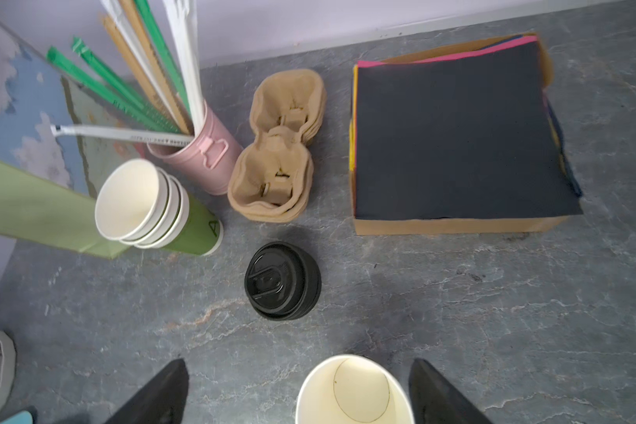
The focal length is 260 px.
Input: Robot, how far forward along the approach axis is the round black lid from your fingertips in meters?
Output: 0.192 m
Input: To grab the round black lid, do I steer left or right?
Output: left
